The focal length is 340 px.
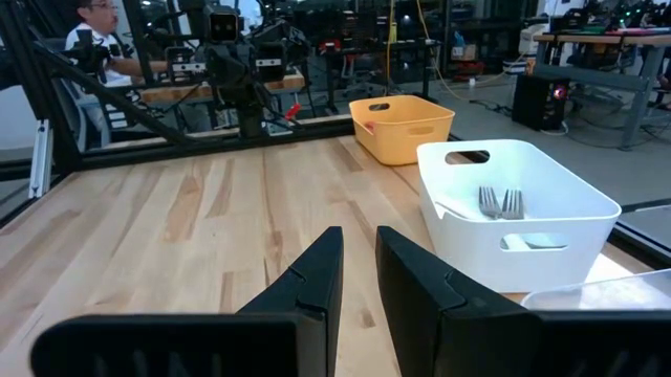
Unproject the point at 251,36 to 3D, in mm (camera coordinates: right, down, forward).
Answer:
(-130, -236, 536)

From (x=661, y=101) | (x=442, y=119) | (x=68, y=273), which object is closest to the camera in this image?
(x=68, y=273)

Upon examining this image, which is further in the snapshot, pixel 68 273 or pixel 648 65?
pixel 648 65

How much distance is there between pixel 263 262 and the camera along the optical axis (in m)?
0.342

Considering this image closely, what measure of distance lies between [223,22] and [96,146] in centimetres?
43.0

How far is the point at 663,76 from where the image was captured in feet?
9.285

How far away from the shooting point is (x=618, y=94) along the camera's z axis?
3204mm

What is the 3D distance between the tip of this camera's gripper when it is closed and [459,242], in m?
0.211

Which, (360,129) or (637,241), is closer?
(637,241)

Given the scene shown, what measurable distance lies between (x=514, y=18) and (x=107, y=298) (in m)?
5.205

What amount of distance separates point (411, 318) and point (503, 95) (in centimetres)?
427.8

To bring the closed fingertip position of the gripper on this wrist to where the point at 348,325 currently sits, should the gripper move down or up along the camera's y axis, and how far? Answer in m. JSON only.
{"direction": "down", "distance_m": 0.092}

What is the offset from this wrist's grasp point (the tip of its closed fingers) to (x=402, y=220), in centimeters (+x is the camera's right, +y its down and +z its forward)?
(6.8, 2.2, 28.1)

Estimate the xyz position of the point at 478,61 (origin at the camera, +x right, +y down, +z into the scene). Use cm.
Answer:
(186.1, -159.2, 433.4)

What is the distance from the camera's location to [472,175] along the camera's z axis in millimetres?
452

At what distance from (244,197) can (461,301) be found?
1.398ft

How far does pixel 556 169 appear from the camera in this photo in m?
0.347

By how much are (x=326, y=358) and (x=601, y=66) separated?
12.296 ft

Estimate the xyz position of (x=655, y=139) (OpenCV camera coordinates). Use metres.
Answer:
(2.399, -0.338, 2.503)

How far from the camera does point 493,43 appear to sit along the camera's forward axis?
4.301 m

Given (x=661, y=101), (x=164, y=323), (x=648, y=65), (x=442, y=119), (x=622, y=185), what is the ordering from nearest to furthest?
(x=164, y=323), (x=442, y=119), (x=622, y=185), (x=648, y=65), (x=661, y=101)

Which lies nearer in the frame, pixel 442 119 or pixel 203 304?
pixel 203 304

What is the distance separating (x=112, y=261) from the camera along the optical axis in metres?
0.359

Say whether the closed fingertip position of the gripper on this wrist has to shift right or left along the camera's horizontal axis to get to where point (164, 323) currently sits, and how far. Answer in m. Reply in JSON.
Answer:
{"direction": "left", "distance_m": 0.027}

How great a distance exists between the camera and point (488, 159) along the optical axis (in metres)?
0.452

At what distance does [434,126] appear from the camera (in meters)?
0.568

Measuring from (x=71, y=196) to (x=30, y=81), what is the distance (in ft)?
0.847
